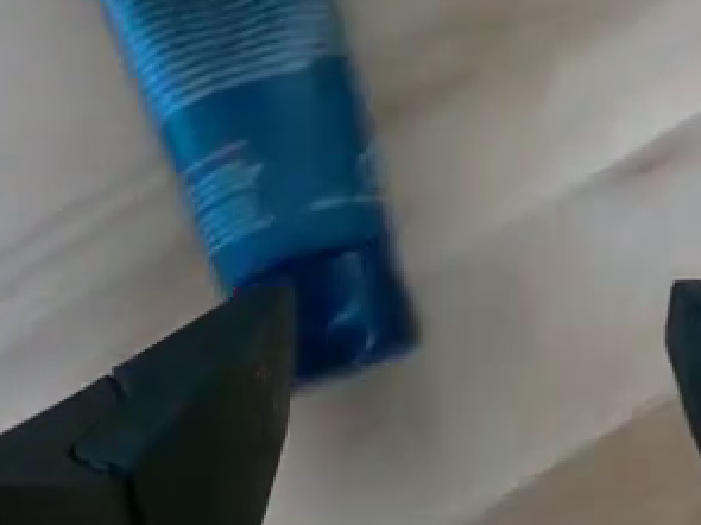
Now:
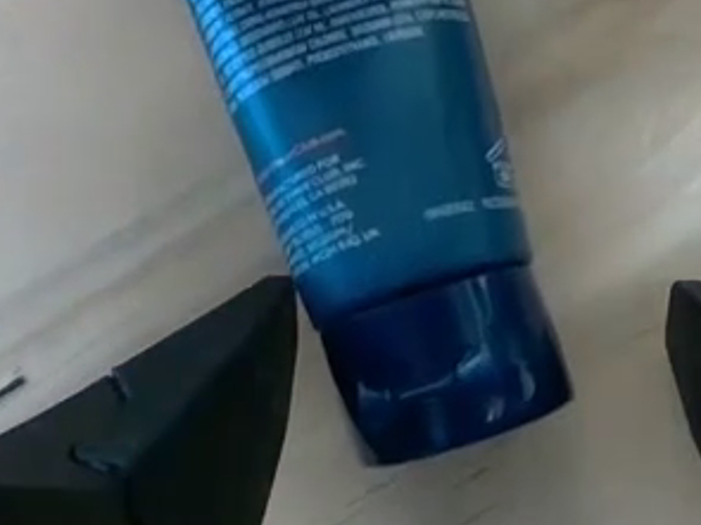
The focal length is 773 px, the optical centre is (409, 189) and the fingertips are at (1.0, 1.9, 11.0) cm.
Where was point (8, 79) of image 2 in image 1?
out of view
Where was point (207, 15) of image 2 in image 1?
[136, 47]
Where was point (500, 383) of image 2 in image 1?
[363, 332]
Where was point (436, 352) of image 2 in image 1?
[318, 305]
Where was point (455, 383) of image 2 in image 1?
[328, 332]
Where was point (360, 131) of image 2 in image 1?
[259, 142]
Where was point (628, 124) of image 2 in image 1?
[470, 132]
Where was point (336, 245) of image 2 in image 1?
[241, 230]
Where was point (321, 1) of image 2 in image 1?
[228, 39]
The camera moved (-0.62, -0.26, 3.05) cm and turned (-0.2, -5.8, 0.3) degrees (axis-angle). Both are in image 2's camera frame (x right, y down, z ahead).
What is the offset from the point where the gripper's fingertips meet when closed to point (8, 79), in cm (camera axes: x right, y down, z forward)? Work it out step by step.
Match in image 1: out of view, so can't triangulate
Depth by eye ≈ 12.4 cm
Right of the camera = (x - centre x) * depth / focal length = (8 - 409) * 12.4 / 773 = -6.4 cm
Down from the camera = (y - centre y) * depth / focal length = (79 - 189) * 12.4 / 773 = -1.8 cm
From the fingertips = (right, down, depth) - fingertips = (-6.4, -1.8, 12.4) - (1.0, 1.9, 11.0) = (-7.4, -3.7, 1.4) cm
Between the fingers? no
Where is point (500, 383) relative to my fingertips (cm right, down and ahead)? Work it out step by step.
Match in image 1: (363, 332)
Lens distortion: small
Without the rotation = (363, 332) rotated by (0.2, 5.8, -0.3) degrees = (442, 329)
Disparity in x = 442 - 500 = -58 px
Pixels from centre = 442 - 409 = 33 px
Depth = (focal length * move right - pixels from centre * move ahead) / disparity = (773 * (-0.62) - 33 * 3.05) / (-58) = (-479.26 - 100.65) / (-58) = -579.91 / (-58) = 10.0 cm
Right of the camera = (x - centre x) * depth / focal length = (500 - 409) * 10.0 / 773 = 1.2 cm
Down from the camera = (y - centre y) * depth / focal length = (383 - 189) * 10.0 / 773 = 2.5 cm
From the fingertips = (right, down, depth) - fingertips = (1.2, 2.5, 10.0) - (1.0, 1.9, 11.0) = (0.2, 0.6, -1.0) cm
Between the fingers? yes
